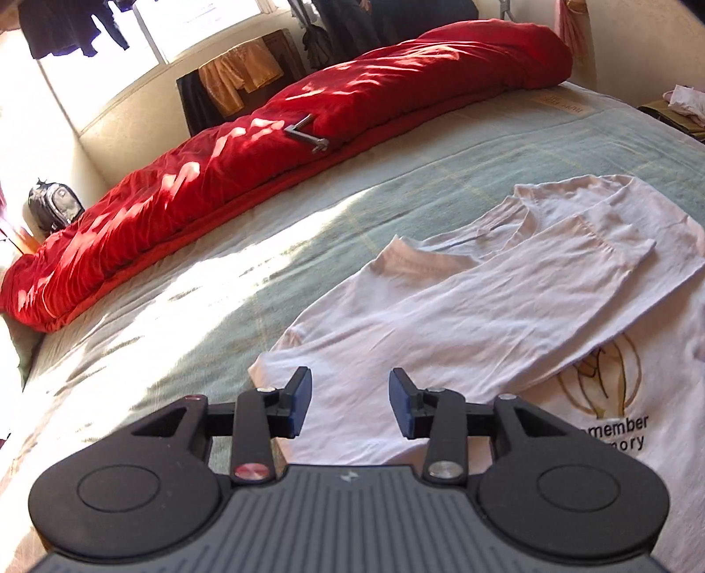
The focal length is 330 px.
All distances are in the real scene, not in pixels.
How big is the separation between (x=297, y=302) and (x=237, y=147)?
0.44m

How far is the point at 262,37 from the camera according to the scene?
46.87 inches

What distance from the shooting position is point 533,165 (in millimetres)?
384

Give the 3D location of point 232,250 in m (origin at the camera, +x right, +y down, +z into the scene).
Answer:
(-0.191, -0.078, 0.512)

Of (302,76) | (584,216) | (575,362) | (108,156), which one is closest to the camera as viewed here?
(575,362)

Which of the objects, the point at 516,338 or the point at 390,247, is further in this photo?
the point at 390,247

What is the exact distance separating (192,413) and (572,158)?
52.7 cm

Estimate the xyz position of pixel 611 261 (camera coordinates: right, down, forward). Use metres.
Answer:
(0.250, -0.035, 0.238)

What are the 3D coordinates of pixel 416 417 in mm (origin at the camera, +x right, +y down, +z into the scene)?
(22, 39, 100)

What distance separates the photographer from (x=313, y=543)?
4.0 cm

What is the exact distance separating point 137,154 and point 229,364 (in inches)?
88.51

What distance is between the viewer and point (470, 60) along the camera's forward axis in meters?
0.54

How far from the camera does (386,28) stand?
5.188ft

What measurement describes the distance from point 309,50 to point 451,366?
1885 mm

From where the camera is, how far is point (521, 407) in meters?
0.08

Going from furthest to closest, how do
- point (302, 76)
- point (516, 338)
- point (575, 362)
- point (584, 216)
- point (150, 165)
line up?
point (302, 76) > point (150, 165) > point (584, 216) > point (516, 338) > point (575, 362)

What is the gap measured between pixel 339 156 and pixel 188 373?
469 millimetres

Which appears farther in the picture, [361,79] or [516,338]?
[361,79]

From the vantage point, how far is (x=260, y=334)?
1.157 feet

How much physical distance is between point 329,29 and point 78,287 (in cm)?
135.2

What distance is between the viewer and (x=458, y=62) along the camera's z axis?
53.9cm

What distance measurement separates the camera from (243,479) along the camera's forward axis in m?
0.06

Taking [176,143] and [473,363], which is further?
[176,143]
